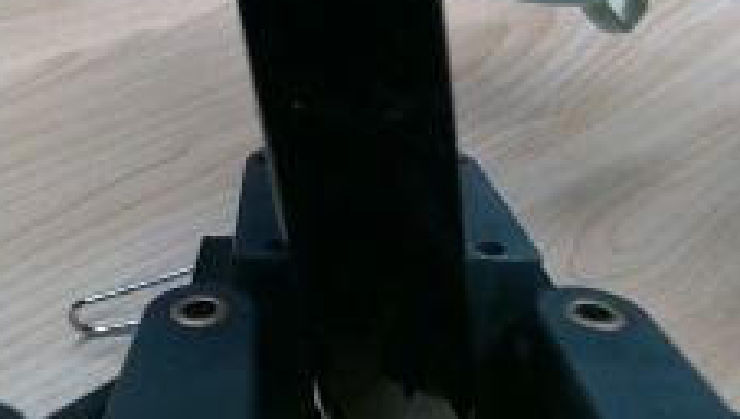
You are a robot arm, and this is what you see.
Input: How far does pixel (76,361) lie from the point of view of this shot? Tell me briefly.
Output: Approximately 18.4 cm.
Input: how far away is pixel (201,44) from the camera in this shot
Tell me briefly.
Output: Depth: 32.1 cm.
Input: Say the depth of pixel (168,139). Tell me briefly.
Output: Estimated at 26.2 cm.
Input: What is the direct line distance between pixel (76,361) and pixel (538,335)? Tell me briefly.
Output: My estimate is 14.7 cm.
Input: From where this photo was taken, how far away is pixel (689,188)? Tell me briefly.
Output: Close to 26.8 cm.
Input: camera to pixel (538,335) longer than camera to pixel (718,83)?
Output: No
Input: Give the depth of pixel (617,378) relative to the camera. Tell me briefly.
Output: The camera is 6.7 cm from pixel (617,378).
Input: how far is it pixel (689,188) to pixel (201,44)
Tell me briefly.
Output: I'd say 21.0 cm.
